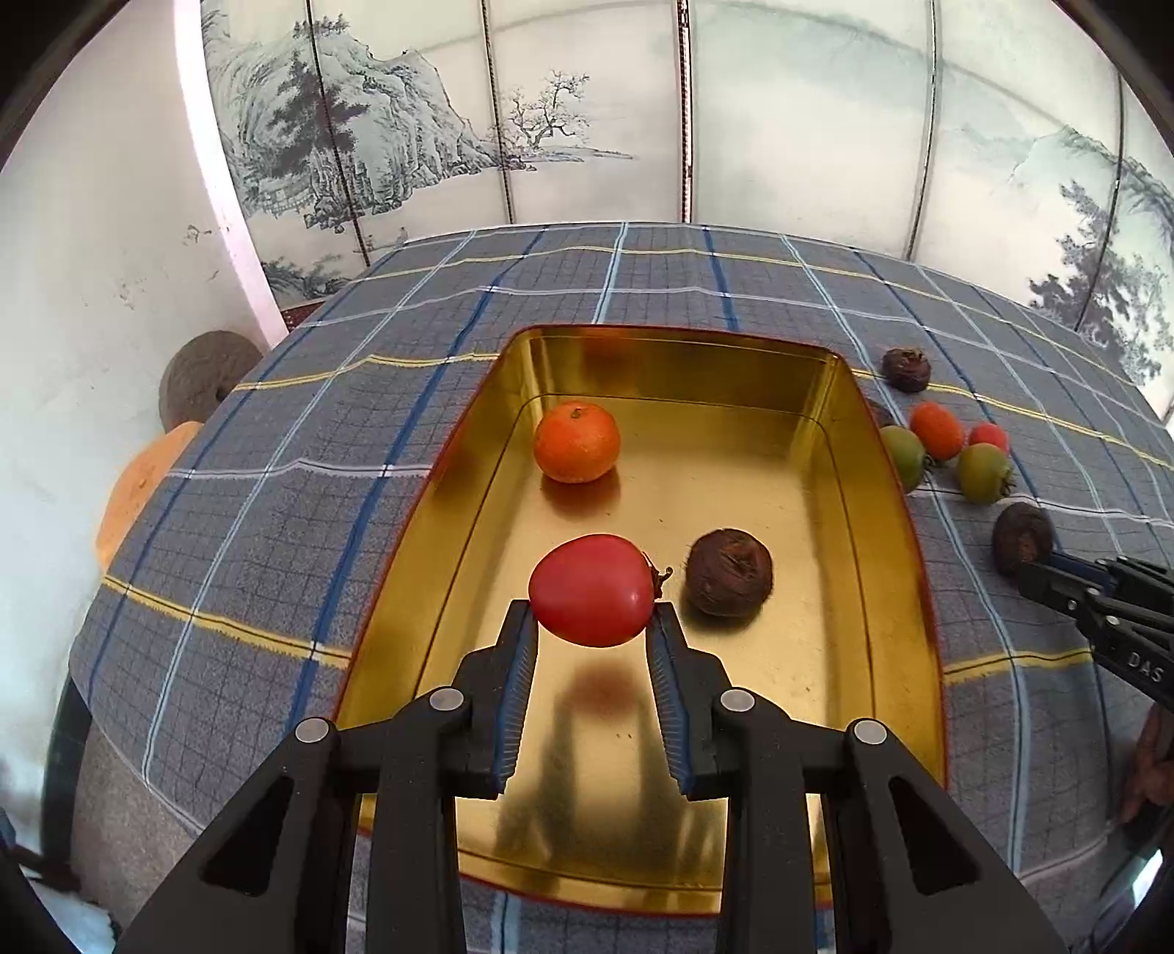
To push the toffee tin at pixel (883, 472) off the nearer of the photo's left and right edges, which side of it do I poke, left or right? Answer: left
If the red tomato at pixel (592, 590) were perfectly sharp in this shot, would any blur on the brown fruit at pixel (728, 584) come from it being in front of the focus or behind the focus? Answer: behind the focus
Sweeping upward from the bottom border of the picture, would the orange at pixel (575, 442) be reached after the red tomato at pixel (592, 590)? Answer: yes
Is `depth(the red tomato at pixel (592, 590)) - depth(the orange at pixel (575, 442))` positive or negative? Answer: negative
